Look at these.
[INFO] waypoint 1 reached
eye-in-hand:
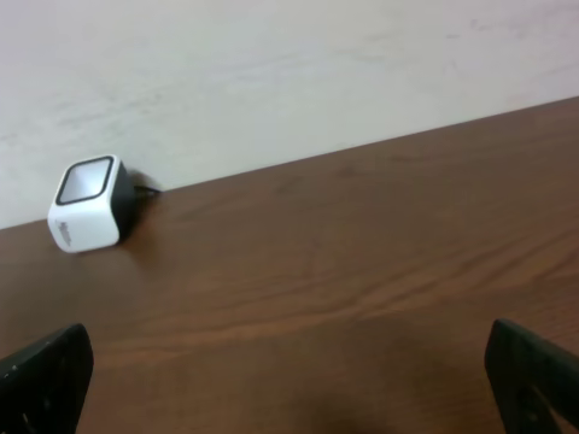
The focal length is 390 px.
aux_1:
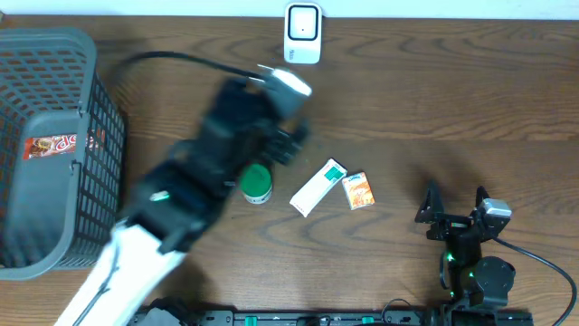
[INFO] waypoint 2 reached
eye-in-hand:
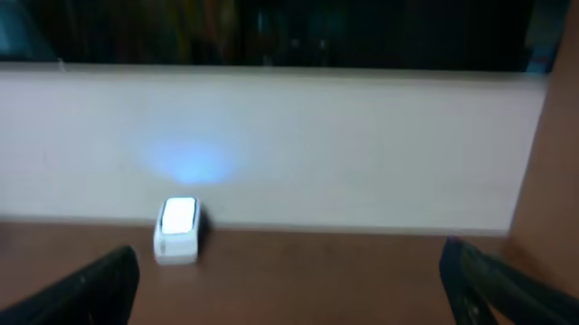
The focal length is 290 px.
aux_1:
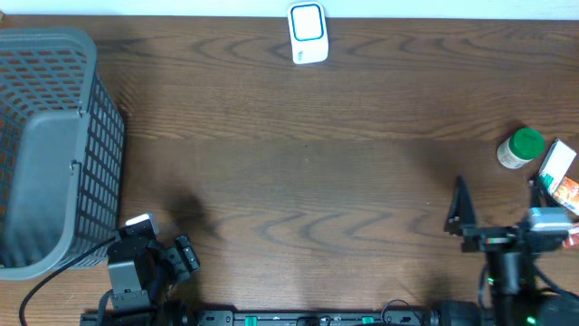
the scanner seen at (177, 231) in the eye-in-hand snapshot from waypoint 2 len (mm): 147
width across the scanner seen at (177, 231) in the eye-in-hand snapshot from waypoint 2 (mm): 88
